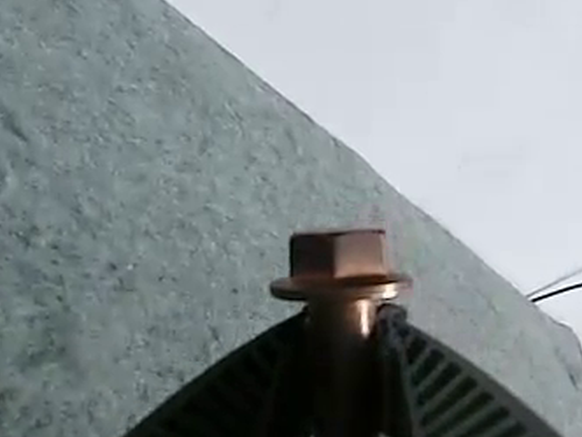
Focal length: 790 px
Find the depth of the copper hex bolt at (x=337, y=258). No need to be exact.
about 12 centimeters
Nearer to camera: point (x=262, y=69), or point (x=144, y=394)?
point (x=144, y=394)
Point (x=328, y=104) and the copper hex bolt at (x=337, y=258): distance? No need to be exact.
about 40 centimeters
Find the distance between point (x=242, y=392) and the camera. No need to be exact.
about 11 centimeters
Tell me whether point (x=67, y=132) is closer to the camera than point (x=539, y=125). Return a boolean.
true
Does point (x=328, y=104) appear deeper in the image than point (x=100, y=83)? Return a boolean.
true
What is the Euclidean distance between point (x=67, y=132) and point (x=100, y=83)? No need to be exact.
about 4 centimeters
